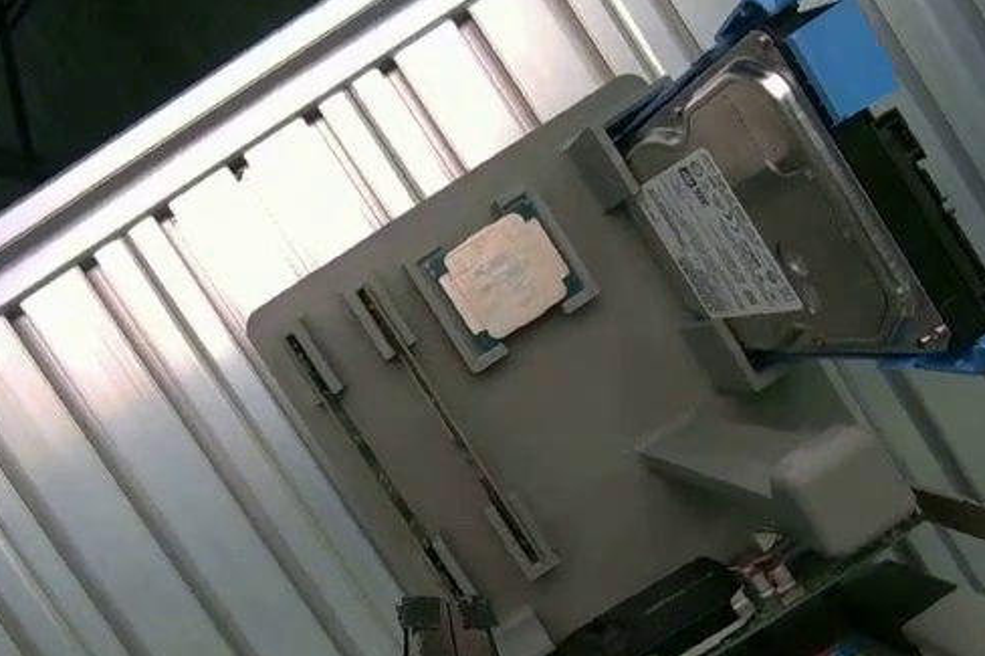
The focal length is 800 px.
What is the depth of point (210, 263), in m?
0.355
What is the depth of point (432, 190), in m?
0.355
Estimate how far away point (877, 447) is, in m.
0.217
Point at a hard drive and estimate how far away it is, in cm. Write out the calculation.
Pixel: (778, 239)
Endpoints: (700, 71), (891, 351)
Apparent size = √((891 − 700)² + (351 − 71)²) = 339 px
True size ≈ 10.0 cm
Depth = focal length × true size ÷ apparent size = 800 × 10.0 ÷ 339 = 23.6 cm
